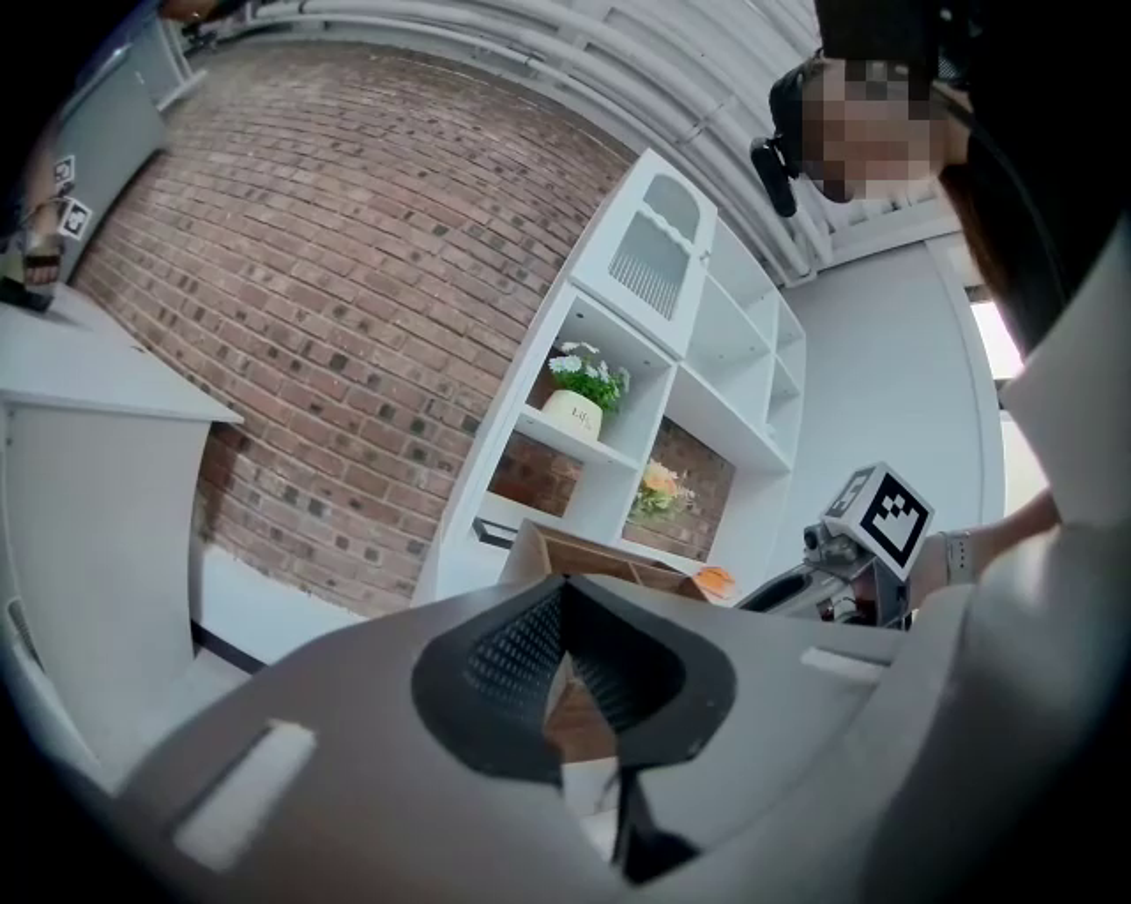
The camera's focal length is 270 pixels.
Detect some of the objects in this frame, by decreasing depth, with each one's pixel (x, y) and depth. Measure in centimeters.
yellow flower bouquet: [660, 493], 56.8 cm
white shelf cabinet: [667, 293], 53.3 cm
white flower pot: [578, 415], 49.9 cm

